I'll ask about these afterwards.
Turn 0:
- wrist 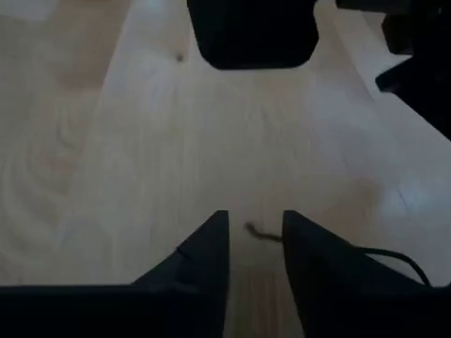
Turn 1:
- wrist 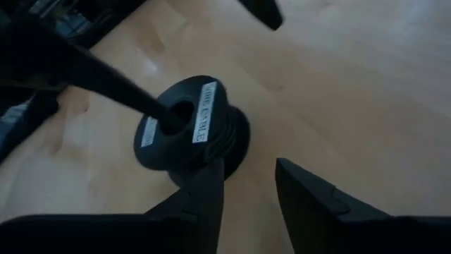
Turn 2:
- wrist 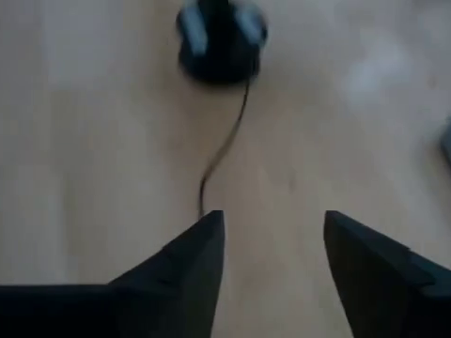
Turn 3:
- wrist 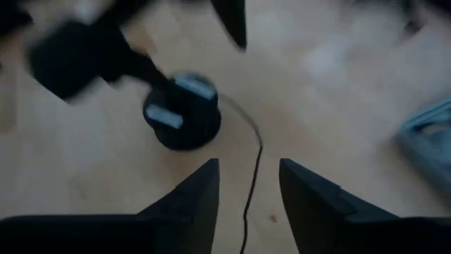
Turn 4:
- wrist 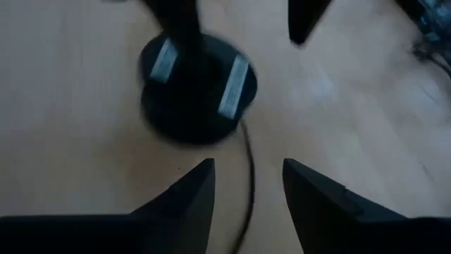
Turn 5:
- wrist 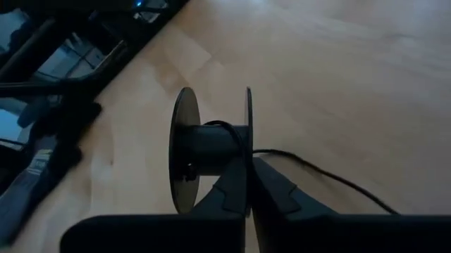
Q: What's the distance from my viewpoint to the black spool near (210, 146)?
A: roughly 111 millimetres
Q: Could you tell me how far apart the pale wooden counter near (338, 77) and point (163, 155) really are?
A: roughly 164 millimetres
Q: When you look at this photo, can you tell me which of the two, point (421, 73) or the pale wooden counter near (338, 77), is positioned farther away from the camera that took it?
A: the pale wooden counter near (338, 77)
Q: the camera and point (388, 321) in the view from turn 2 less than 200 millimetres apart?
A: yep
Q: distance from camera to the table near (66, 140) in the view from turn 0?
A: roughly 132 millimetres
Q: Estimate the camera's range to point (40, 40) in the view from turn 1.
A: roughly 85 millimetres
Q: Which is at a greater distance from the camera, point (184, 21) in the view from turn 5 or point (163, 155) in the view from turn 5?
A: point (184, 21) in the view from turn 5
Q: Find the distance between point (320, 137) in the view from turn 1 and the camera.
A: roughly 119 millimetres
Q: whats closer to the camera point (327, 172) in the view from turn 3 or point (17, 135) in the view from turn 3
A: point (327, 172) in the view from turn 3
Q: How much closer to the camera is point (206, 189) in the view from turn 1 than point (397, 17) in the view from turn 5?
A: 78 millimetres
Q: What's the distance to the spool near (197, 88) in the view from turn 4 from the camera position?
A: roughly 134 millimetres
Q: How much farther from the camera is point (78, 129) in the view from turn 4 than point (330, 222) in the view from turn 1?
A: 68 millimetres
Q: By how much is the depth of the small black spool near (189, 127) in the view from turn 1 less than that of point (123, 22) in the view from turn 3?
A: 23 millimetres
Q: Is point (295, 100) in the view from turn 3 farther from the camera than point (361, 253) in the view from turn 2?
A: yep
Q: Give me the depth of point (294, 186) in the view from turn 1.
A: roughly 82 millimetres
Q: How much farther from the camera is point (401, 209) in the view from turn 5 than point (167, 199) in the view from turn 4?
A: 34 millimetres
